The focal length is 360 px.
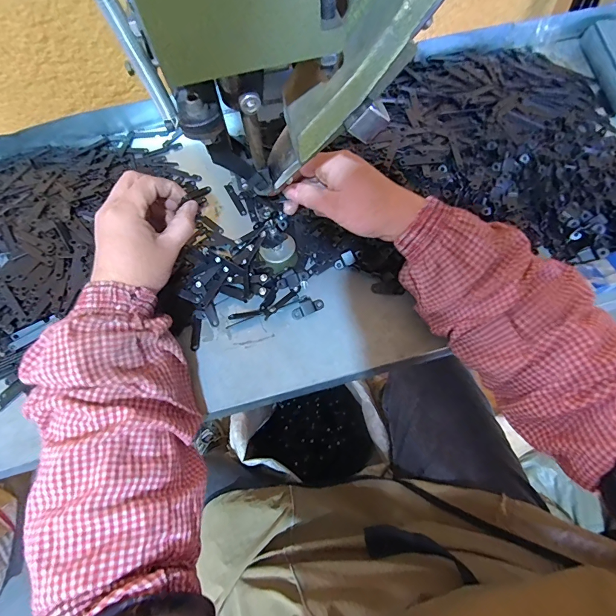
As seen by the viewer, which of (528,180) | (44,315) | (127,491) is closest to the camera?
(127,491)

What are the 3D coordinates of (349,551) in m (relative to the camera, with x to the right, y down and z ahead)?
(0.053, 0.307, 0.459)

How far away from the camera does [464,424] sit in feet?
1.669

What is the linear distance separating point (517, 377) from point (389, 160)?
270mm

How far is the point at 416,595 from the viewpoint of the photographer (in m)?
0.364

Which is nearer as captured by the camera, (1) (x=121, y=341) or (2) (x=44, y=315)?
(1) (x=121, y=341)

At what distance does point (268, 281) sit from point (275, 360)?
0.277 feet

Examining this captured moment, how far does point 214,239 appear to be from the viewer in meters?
0.426

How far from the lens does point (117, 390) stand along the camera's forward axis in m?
0.277

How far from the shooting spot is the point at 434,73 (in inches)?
19.55

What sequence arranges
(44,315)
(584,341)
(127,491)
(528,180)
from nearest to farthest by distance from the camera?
(127,491) < (584,341) < (44,315) < (528,180)

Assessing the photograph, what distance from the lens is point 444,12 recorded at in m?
1.158

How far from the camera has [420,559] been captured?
40.2 cm

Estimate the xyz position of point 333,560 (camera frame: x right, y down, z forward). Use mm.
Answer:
(32, 311, 448)

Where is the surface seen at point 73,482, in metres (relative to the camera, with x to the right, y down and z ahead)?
(-0.162, 0.120, 0.252)

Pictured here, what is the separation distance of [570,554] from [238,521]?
42.2cm

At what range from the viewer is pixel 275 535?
0.521 meters

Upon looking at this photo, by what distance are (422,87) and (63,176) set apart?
0.474m

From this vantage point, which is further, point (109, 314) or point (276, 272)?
point (276, 272)

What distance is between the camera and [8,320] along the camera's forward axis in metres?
0.366

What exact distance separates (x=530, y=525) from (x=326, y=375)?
1.053ft

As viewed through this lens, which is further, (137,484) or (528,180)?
(528,180)

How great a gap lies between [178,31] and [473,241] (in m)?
0.245
